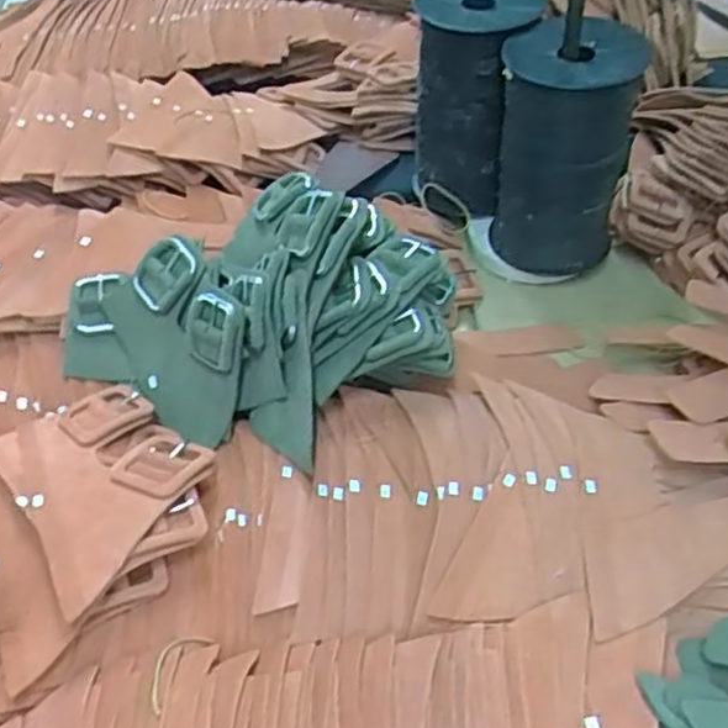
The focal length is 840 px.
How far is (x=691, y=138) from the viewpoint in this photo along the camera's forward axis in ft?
2.179

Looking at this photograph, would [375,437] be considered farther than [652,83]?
No

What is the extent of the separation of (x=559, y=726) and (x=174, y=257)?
0.363 meters

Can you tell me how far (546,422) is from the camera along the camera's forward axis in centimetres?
53.2

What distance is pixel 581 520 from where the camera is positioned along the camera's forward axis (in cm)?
48.6

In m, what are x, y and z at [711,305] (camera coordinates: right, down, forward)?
(0.234, -0.040, 0.571)

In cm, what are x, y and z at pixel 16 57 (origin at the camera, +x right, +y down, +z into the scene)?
(-36.7, -32.4, 87.5)

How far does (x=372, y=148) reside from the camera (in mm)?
789

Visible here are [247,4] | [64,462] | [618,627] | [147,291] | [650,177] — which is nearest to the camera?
[618,627]

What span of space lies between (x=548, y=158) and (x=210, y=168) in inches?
11.62

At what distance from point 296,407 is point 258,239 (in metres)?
0.139

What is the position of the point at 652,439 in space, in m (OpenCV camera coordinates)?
(0.183, 0.048, 0.536)

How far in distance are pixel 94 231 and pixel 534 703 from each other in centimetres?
49.6

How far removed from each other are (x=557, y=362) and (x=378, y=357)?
0.575 ft

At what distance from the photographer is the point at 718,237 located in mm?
646

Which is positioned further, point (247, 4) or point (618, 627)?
point (247, 4)

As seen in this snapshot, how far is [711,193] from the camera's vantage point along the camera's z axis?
2.133 ft

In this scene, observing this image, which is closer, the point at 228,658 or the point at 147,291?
the point at 228,658

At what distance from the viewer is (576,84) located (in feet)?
1.842

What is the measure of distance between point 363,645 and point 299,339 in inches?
7.07

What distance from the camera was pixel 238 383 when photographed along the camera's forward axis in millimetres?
526

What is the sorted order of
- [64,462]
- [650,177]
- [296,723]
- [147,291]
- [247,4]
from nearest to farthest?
[296,723]
[64,462]
[147,291]
[650,177]
[247,4]

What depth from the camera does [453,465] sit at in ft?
1.633
